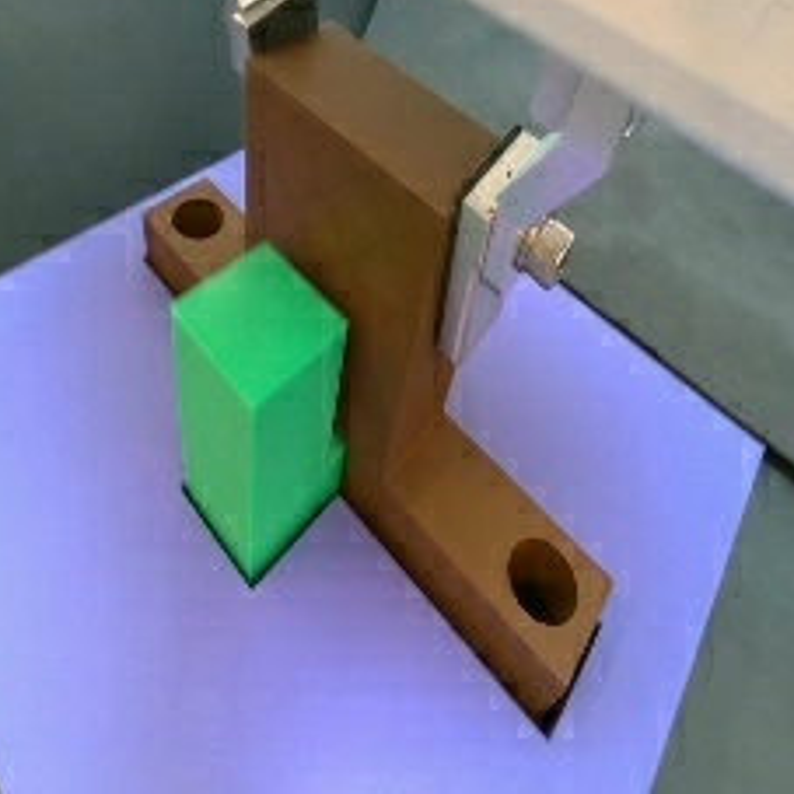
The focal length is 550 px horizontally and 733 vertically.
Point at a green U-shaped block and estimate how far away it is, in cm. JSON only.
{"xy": [257, 348], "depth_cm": 12.1}
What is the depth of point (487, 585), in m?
0.14
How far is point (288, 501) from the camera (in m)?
0.14
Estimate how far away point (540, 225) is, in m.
0.11
